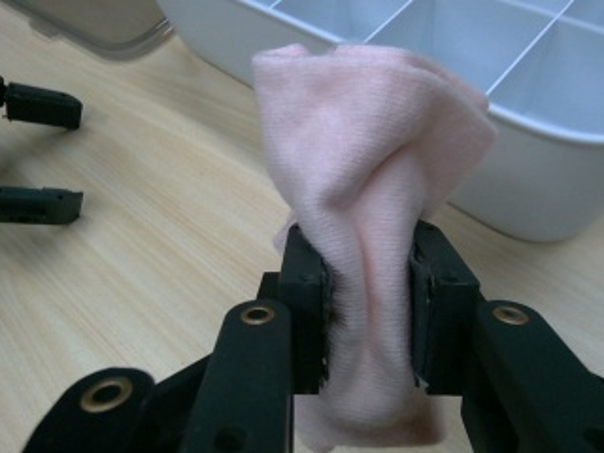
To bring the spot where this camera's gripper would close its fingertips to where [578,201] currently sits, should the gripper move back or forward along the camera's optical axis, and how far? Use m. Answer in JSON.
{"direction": "forward", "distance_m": 0.028}

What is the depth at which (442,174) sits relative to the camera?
0.090m

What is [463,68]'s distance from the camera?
22.5 cm

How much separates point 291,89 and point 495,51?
0.565ft

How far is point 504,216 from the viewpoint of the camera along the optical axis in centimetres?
17.0

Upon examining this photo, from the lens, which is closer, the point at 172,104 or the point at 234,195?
the point at 234,195

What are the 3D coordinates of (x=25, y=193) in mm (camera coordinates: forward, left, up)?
(224, 145, 17)

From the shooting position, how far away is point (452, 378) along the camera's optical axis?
0.075 m

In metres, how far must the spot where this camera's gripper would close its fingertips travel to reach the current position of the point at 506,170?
0.071

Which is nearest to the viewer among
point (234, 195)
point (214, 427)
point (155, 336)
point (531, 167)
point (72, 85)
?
point (214, 427)

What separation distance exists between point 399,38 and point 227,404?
198mm

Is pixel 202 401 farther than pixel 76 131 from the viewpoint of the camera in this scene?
No

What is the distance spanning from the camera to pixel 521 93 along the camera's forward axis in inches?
7.23

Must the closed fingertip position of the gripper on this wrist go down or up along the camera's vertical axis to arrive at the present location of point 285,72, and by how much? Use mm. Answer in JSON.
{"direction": "up", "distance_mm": 37}

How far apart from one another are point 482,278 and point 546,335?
12.6 centimetres

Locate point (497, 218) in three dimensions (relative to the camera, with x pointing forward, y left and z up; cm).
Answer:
(17.5, -8.6, 0.4)

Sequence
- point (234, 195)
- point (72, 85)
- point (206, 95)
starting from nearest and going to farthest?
point (234, 195) < point (206, 95) < point (72, 85)

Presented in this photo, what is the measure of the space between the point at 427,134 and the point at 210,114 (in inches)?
8.39

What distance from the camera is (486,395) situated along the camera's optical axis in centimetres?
6.5

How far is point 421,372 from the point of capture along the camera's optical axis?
0.079 metres

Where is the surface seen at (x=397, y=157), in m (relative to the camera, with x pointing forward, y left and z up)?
(0.082, -0.019, 0.014)

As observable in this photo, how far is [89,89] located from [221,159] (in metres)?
0.141

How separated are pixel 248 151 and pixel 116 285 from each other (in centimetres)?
10.3

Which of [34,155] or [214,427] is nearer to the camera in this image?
[214,427]

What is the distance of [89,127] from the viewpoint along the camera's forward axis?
0.956ft

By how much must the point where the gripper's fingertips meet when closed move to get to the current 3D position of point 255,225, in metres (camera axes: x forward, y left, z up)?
(0.108, 0.040, 0.007)

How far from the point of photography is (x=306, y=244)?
89 millimetres
